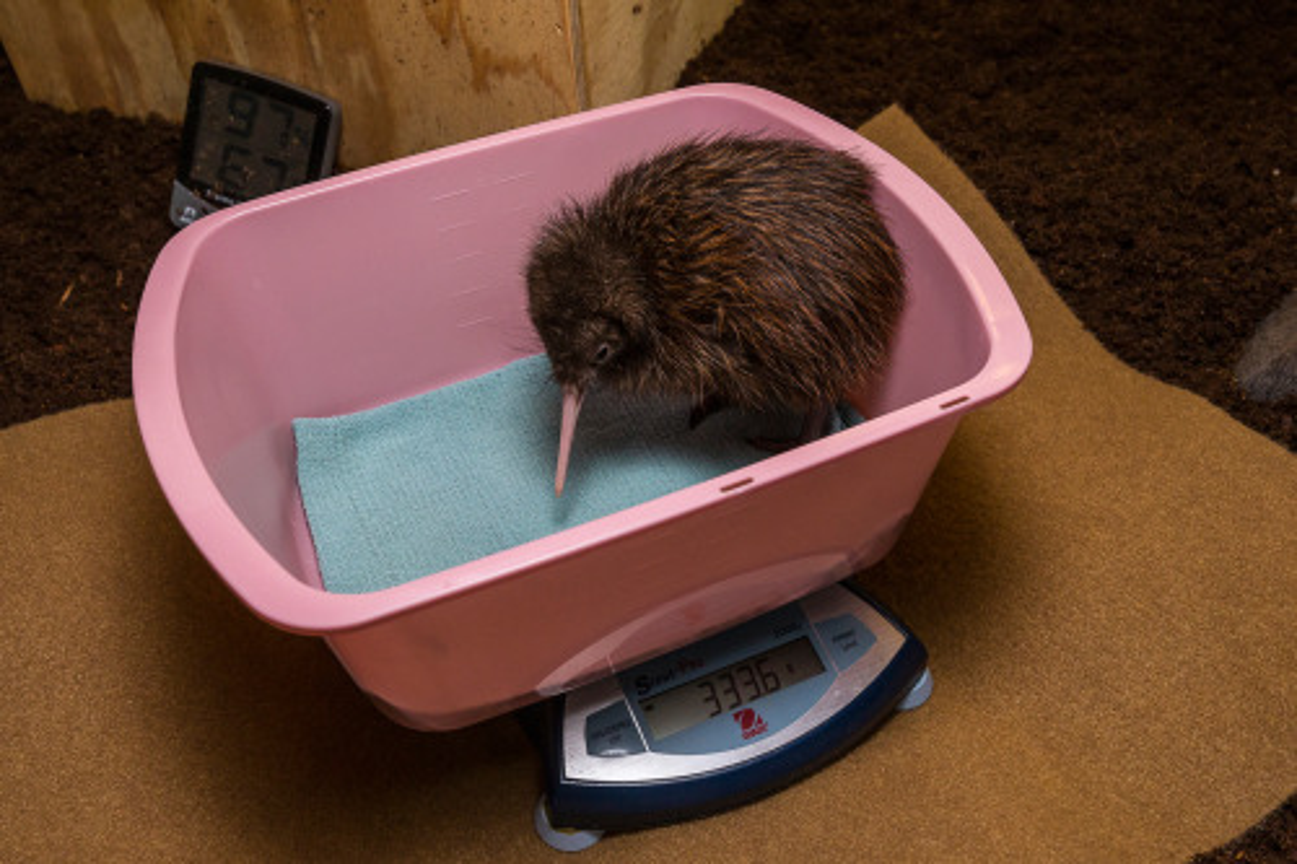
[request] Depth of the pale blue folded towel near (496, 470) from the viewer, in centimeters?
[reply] 70.6cm
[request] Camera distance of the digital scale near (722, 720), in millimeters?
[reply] 623mm
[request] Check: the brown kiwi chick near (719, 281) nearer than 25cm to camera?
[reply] Nope
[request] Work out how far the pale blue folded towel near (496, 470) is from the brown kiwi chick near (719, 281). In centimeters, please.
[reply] 16.2cm
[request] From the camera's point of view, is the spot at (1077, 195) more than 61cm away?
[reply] Yep
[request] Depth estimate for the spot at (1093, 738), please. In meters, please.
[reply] 0.652m
